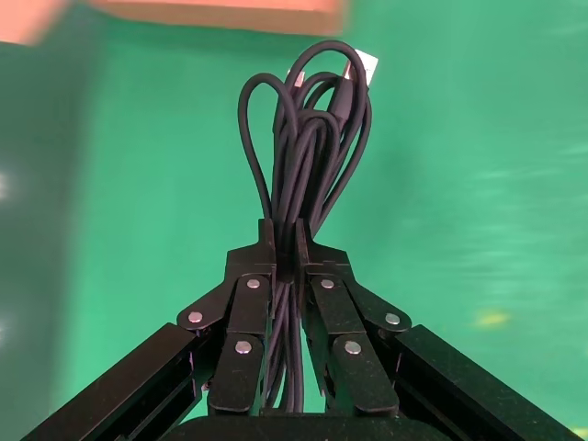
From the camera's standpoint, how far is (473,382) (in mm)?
89

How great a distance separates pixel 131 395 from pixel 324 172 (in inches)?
4.02

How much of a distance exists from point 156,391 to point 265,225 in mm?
78

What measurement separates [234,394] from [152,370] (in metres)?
0.020

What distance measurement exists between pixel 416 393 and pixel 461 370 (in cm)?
1.4

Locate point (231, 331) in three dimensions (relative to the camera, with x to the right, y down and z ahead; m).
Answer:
(-0.016, 0.027, 0.095)

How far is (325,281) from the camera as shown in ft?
0.394

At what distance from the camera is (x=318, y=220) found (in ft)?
0.527

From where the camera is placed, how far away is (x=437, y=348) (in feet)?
0.321

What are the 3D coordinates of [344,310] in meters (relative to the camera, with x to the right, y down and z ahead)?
(0.013, 0.024, 0.106)

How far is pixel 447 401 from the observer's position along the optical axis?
9.1 cm

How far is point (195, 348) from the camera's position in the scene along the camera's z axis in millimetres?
96

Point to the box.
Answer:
(221, 14)

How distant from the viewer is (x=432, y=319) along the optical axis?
0.743 ft

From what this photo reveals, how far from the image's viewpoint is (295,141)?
14.3cm
